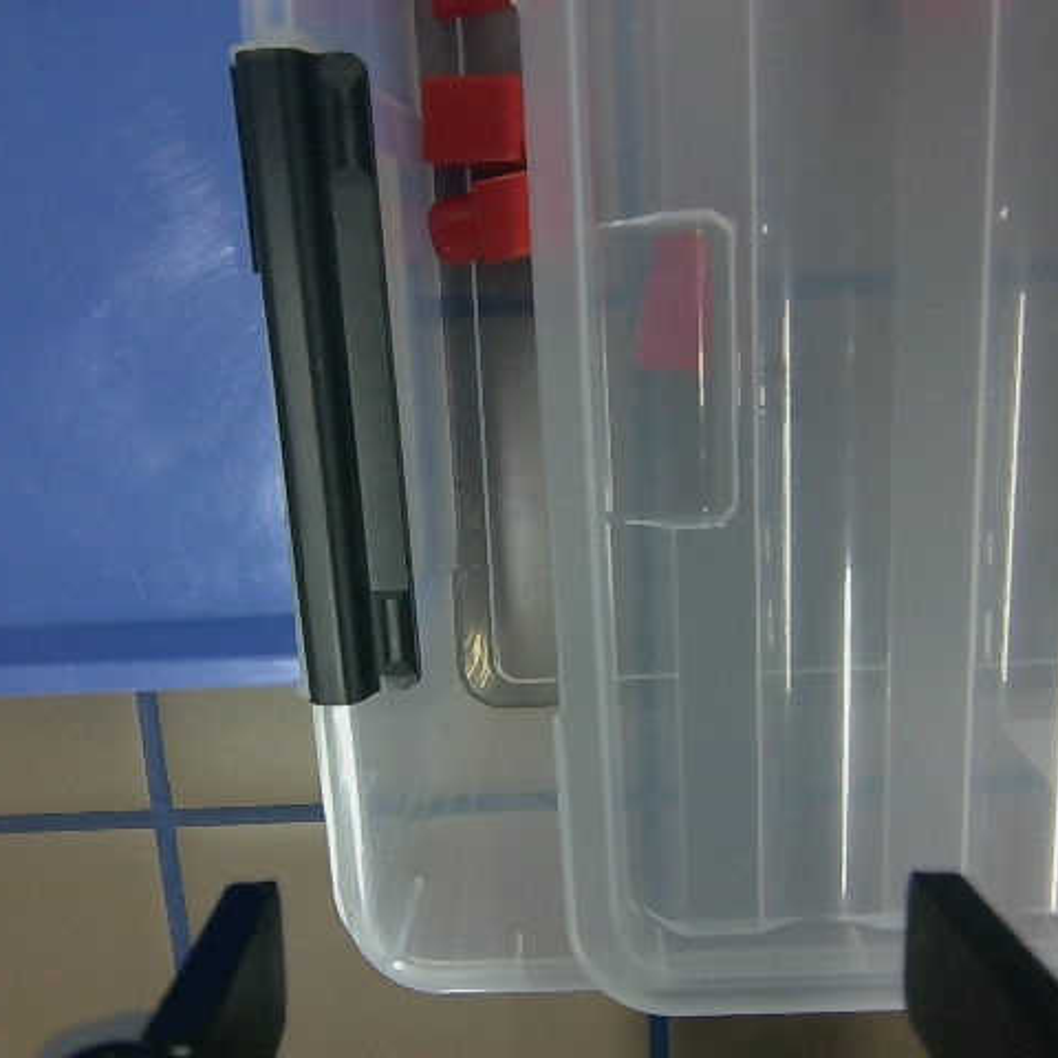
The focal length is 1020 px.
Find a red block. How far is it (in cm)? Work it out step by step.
Location: (470, 111)
Edge pixels: (424, 120), (523, 120)
Span in the image = 523 − 424 = 99 px
Physical span ≈ 3.7 cm
Distance = focal length × physical span / span in the image = 1020 × 3.7 / 99 = 38.1 cm
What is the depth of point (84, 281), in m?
0.439
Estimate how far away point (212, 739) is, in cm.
49.1
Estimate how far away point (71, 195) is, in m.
0.431
